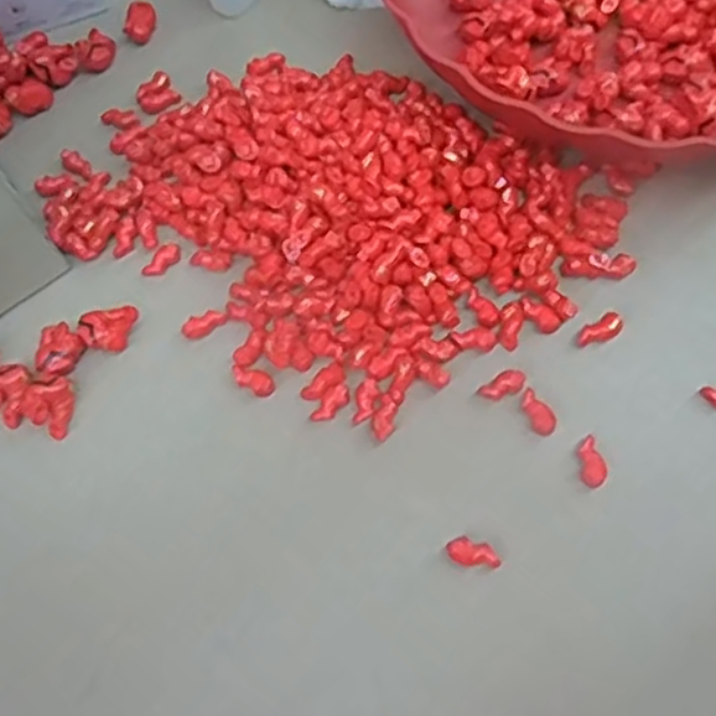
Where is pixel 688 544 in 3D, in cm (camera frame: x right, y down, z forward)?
(11.7, 6.5, 30.8)

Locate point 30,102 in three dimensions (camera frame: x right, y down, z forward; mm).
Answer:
(-154, -120, 374)

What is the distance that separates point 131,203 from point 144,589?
0.513ft

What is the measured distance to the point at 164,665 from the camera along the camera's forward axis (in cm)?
30.3

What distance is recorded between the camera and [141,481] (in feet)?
1.047

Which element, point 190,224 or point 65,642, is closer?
point 65,642

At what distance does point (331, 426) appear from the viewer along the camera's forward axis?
0.324 metres

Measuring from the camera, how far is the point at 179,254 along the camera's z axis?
0.347 meters

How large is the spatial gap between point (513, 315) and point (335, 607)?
0.129 meters

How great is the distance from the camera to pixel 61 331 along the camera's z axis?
13.03 inches

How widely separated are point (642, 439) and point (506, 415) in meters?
0.050

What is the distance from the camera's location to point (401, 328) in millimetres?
332

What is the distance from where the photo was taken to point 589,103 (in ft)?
1.171

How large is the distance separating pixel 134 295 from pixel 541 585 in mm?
194

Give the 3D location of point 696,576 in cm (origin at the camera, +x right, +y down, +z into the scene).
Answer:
(11.8, 7.5, 30.5)

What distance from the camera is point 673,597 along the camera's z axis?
11.93 inches

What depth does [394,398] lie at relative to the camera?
32.3 cm

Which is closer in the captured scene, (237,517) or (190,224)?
(237,517)

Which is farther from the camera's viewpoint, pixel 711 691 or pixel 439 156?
pixel 439 156

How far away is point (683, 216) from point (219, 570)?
0.772ft
